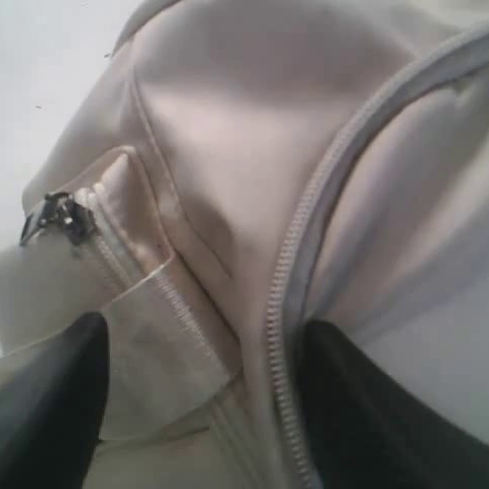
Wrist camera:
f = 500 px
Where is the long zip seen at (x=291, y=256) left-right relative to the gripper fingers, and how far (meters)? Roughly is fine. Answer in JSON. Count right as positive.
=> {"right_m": 0.02}
